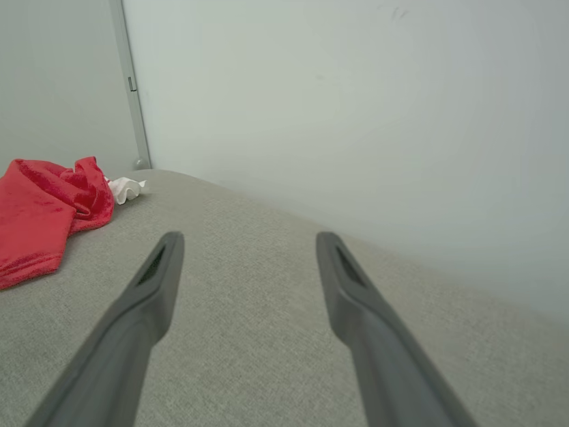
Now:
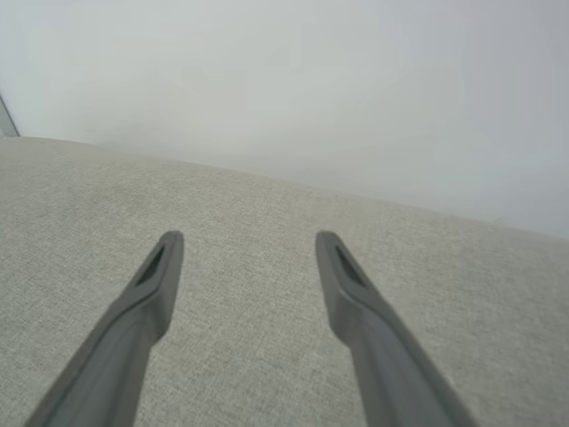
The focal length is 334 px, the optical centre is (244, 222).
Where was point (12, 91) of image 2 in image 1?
[156, 124]
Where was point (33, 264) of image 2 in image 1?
[220, 319]
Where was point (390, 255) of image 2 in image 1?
[564, 387]
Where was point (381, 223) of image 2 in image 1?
[547, 346]
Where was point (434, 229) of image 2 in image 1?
out of view
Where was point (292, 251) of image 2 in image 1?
[462, 361]
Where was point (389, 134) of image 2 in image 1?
[539, 237]
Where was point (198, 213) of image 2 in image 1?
hidden
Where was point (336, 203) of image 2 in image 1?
[494, 312]
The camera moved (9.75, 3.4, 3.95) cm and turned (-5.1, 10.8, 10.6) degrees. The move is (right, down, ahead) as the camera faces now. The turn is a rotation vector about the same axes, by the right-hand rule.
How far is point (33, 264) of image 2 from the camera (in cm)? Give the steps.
Match in image 1: (220, 319)
Lens distortion: small
Without the rotation = (220, 319) rotated by (5.1, -10.8, -10.6) degrees = (173, 298)
Disparity in x = 173 - 33 = 140 px
Pixels from centre = 173 - 244 = -71 px
Depth = (focal length · move right - pixels from centre · move ahead) / disparity = (334 · 9.75 - (-71) · 3.95) / 140 = (3256.5 - (-280.45)) / 140 = 3536.95 / 140 = 25.3 cm
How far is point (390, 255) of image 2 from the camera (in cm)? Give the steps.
Match in image 1: (564, 387)
Lens distortion: too large to triangulate
Estimated depth ≈ 24.3 cm
